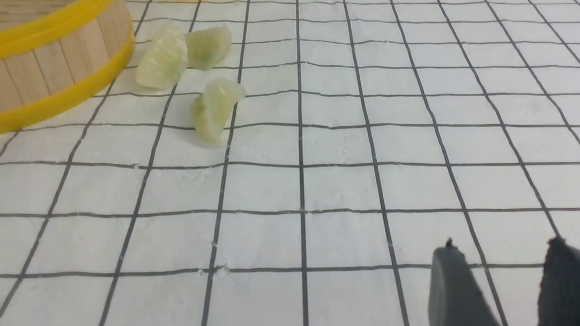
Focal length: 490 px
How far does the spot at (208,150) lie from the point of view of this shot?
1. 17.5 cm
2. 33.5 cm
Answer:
2.
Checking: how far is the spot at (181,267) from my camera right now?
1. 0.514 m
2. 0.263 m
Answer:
2.
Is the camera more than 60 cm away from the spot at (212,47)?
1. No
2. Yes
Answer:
1.
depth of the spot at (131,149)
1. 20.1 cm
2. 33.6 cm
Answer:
2.
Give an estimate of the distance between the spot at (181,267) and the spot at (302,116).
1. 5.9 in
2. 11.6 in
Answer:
1.
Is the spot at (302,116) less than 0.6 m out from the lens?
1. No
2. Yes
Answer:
2.
